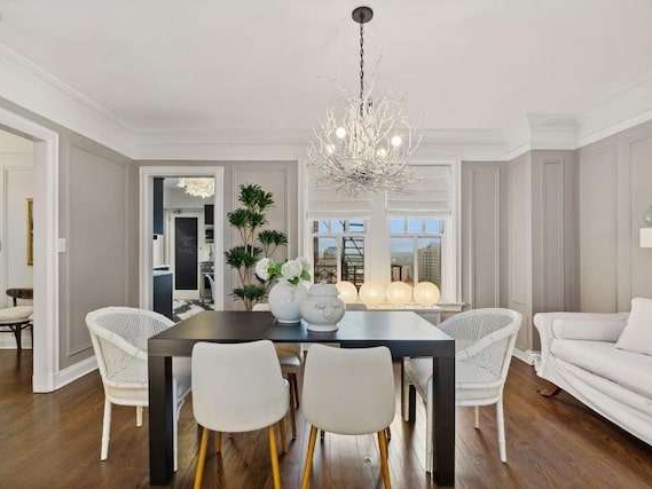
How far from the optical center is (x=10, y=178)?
16.6 feet

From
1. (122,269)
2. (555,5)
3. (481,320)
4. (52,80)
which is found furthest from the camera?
(122,269)

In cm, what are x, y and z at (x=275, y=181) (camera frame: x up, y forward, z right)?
(79, 499, -63)

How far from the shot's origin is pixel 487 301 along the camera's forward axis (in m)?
4.90

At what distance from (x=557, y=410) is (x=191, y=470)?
2697 millimetres

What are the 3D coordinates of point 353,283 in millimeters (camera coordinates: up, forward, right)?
(-505, 5125, 358)

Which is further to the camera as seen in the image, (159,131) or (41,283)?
(159,131)

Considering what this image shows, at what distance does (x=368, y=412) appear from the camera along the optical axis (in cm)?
180

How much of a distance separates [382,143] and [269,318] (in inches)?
119

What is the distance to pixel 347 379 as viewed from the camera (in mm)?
1770

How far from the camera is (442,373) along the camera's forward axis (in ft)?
6.55

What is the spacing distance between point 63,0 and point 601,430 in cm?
438

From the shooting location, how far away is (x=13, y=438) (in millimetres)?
2643

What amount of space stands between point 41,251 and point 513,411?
4127 mm

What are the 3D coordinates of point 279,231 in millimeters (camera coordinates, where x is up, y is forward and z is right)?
(156, 4961, -583)

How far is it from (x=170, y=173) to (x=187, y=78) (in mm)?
1879

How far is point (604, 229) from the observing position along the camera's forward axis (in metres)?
3.86

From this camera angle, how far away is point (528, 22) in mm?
2450

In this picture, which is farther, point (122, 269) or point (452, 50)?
point (122, 269)

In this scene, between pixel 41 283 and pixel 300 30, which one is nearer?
pixel 300 30

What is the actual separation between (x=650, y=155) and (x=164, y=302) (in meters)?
6.42

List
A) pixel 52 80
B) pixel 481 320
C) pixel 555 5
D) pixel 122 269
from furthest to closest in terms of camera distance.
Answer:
pixel 122 269 → pixel 52 80 → pixel 481 320 → pixel 555 5

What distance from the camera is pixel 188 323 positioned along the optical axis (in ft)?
8.07
